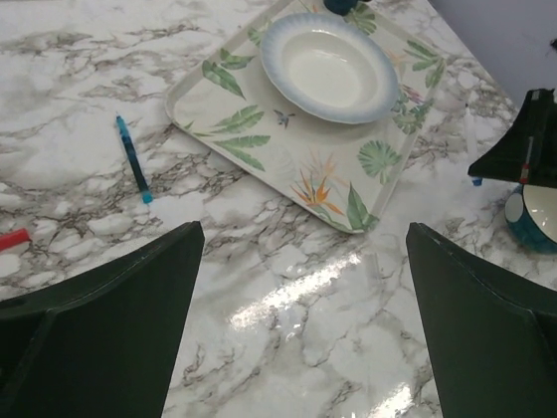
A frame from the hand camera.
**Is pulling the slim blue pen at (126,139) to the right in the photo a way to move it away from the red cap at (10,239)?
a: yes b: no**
a: yes

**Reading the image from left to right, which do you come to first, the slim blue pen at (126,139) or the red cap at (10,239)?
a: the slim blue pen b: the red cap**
b: the red cap

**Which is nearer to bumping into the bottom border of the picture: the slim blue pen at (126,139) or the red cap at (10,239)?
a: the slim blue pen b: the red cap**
b: the red cap

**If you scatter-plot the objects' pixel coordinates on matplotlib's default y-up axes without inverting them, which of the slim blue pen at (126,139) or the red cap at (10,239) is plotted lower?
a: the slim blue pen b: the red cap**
a: the slim blue pen

